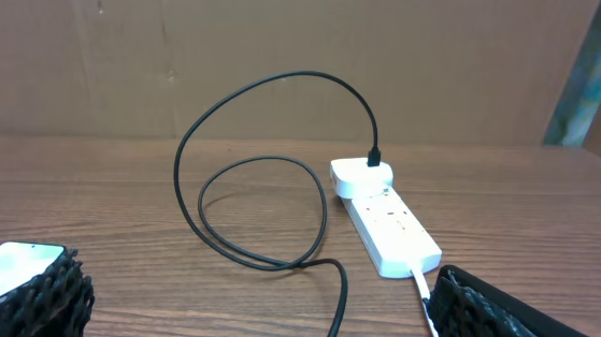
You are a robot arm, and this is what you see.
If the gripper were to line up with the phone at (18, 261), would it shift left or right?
Left
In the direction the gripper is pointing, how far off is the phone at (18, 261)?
19.4 centimetres
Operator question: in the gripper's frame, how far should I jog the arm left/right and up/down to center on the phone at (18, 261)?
Left by 24.7 centimetres and down by 16.8 centimetres
